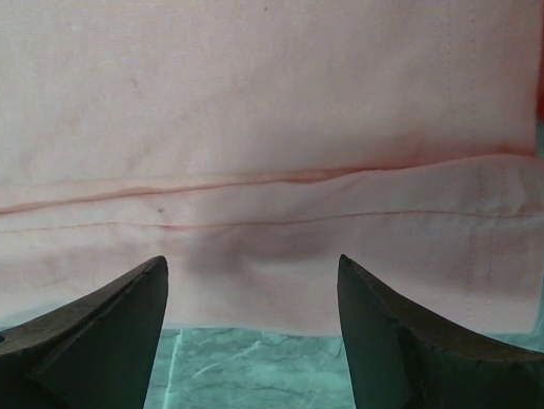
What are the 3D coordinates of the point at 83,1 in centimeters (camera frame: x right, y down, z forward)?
(-6.7, -7.2, 14.7)

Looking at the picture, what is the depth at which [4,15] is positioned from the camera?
0.15 metres

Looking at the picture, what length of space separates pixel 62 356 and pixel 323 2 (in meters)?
0.13

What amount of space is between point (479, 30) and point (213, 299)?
148 mm

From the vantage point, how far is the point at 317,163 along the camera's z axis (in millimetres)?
159

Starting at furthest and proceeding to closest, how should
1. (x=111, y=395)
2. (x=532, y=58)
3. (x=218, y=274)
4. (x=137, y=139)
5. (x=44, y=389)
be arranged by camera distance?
(x=218, y=274)
(x=137, y=139)
(x=532, y=58)
(x=111, y=395)
(x=44, y=389)

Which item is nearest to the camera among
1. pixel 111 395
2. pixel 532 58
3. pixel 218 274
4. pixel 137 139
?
pixel 111 395

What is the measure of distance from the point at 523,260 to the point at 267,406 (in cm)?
14.2

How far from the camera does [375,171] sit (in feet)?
0.51

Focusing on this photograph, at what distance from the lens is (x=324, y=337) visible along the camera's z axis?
7.50 inches

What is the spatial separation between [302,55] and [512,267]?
11.2 cm

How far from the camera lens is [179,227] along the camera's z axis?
178 mm

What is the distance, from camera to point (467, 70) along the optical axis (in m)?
0.14

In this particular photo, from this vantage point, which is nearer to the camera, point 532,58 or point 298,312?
point 532,58

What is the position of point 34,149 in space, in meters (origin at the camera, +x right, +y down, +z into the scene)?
(-0.101, -0.023, 0.174)

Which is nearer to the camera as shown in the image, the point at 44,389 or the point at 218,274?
the point at 44,389

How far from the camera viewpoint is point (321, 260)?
0.17 meters

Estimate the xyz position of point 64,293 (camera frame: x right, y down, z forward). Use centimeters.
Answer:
(-10.4, 4.5, 20.4)

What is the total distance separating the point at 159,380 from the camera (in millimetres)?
219

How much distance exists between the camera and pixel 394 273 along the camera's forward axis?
0.17 m

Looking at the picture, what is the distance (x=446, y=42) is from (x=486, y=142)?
0.123 ft

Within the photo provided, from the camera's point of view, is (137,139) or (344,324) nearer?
(344,324)

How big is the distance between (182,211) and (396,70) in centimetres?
9.9
